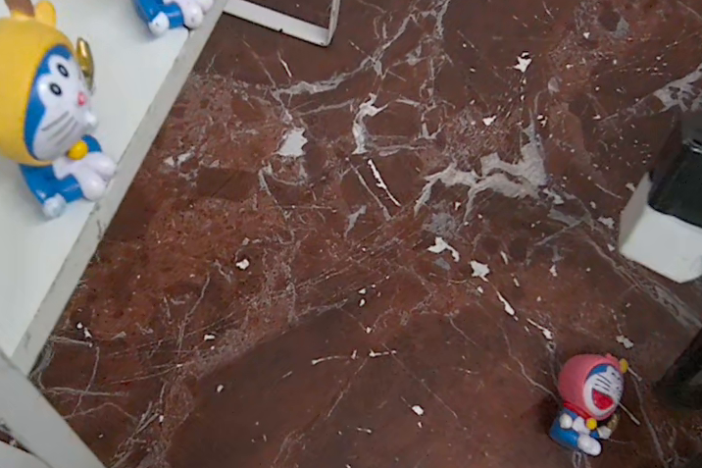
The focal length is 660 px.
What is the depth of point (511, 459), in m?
0.32
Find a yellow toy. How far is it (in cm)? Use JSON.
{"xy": [19, 78], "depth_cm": 13.7}
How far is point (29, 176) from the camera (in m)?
0.16
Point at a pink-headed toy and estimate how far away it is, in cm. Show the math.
Location: (594, 372)
Edges: (578, 450), (596, 354)
Apparent size = sqrt((596 - 578)**2 + (450 - 354)**2) = 98 px
Actual size ~ 4.3 cm
Distance from the camera = focal length * actual size / apparent size = 660 * 4.3 / 98 = 29.0 cm
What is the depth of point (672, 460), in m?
0.32
